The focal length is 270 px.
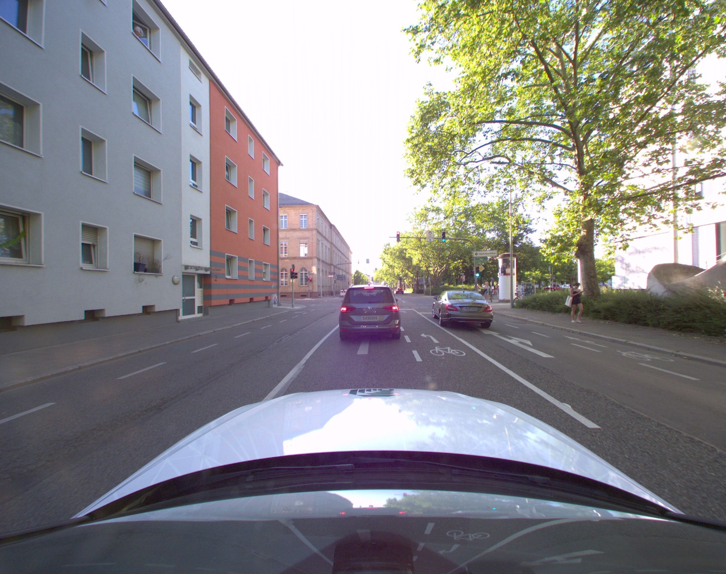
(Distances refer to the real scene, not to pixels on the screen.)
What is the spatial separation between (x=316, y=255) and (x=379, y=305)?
3418 centimetres

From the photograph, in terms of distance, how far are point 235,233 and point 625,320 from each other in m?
19.0

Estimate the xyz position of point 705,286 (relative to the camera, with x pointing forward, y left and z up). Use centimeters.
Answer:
(804, -998, -4)

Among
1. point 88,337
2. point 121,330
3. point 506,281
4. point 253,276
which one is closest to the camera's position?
point 88,337

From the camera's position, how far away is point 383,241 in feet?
219

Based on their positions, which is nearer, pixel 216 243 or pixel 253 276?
pixel 216 243

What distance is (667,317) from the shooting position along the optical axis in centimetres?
824

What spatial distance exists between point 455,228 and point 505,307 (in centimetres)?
2640

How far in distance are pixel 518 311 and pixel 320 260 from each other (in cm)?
3221

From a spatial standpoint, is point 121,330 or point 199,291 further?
point 199,291

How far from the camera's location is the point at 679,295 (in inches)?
315

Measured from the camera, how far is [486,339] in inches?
310

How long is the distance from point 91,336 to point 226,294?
7120mm

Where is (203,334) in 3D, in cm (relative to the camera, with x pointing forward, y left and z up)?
(955, 577, -169)

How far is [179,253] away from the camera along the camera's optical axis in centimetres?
1158

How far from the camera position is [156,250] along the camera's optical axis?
10678 millimetres

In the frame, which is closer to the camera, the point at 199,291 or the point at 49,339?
the point at 49,339

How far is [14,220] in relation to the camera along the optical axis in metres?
6.89

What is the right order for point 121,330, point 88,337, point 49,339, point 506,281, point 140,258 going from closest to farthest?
point 49,339, point 88,337, point 121,330, point 140,258, point 506,281

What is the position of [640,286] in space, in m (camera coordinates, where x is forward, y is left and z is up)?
(9.75, -9.77, -0.04)

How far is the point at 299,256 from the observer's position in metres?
40.3

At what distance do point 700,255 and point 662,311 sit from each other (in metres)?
16.9

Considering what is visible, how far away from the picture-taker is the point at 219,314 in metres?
14.8
